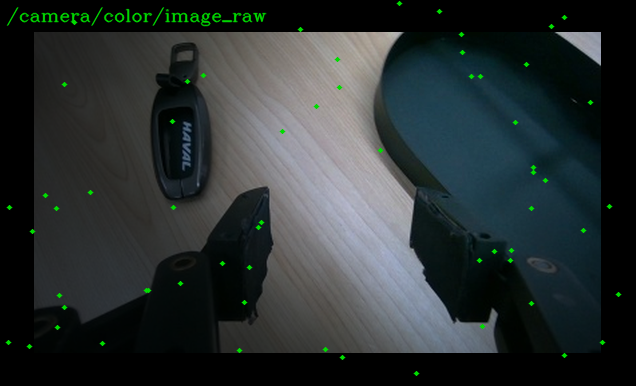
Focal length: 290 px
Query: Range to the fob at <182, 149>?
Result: about 20.5cm
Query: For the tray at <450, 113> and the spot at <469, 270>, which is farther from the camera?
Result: the tray at <450, 113>
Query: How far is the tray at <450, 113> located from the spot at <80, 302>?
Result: about 29.3cm
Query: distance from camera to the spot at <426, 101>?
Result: about 23.3cm
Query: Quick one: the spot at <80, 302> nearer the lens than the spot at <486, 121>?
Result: yes
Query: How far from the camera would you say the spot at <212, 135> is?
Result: about 22.1cm
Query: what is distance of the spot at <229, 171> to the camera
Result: about 21.2cm
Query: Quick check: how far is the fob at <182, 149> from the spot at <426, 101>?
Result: about 19.1cm
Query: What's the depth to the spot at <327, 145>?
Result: about 22.0cm
